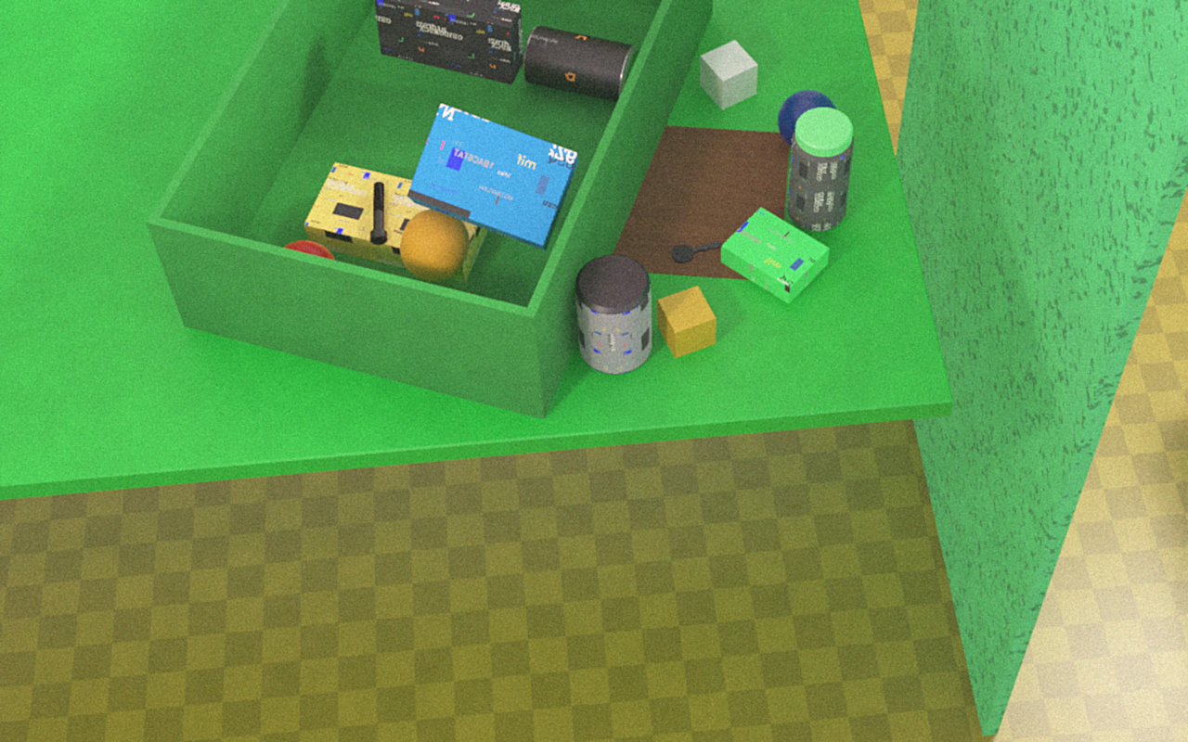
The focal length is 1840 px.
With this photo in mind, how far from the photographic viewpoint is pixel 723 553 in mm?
2678

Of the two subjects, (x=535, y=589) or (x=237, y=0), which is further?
(x=535, y=589)

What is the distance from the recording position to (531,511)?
8.958 feet

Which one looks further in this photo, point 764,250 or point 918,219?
point 918,219

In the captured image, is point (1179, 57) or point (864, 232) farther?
point (864, 232)

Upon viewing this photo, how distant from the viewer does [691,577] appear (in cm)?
265.7

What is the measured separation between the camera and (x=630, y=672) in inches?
101.31

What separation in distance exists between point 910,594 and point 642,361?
0.924 m

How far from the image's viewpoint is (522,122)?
2067 millimetres

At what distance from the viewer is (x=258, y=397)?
73.49 inches

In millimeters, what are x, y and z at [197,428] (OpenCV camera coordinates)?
(-399, 57, 1848)

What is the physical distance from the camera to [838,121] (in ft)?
6.151

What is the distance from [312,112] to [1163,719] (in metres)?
1.404

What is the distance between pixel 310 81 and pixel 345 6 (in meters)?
0.109

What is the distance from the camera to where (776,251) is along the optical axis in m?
1.913

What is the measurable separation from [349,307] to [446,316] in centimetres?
10.8

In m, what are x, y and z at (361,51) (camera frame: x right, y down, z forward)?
(-0.271, -0.373, 2.141)
